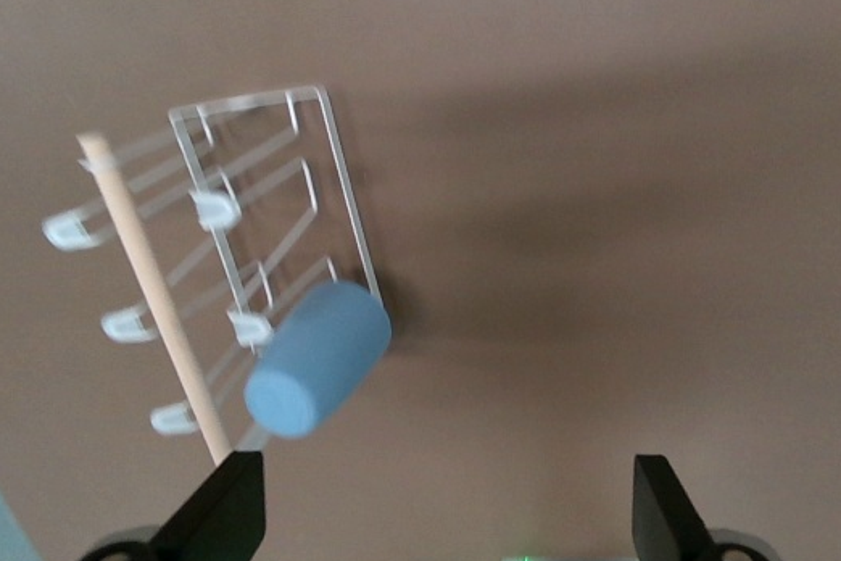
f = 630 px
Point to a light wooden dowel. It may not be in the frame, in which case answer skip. column 149, row 294
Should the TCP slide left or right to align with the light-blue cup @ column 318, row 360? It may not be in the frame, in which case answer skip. left
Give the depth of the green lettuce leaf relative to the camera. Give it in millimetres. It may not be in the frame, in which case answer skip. skip
